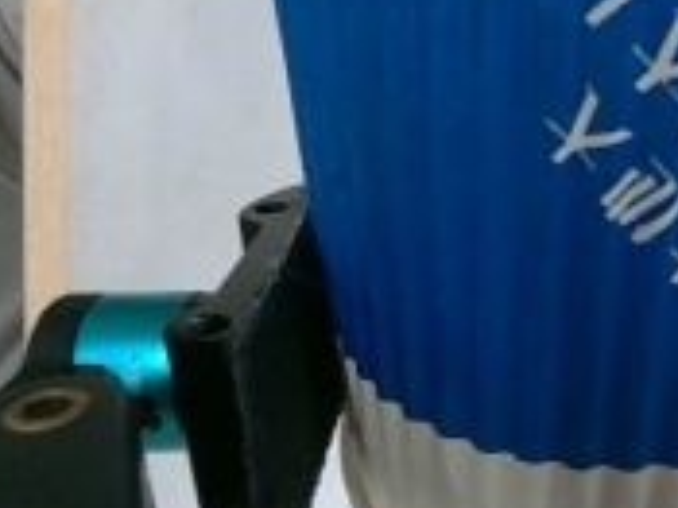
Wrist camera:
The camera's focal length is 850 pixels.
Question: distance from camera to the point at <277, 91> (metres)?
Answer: 0.199

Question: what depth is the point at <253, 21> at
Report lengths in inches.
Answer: 8.0

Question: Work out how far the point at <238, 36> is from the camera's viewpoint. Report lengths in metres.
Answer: 0.202

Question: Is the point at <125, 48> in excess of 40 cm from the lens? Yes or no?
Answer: no

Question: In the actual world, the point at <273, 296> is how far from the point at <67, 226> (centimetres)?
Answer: 12.8

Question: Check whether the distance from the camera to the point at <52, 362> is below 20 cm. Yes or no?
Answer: yes

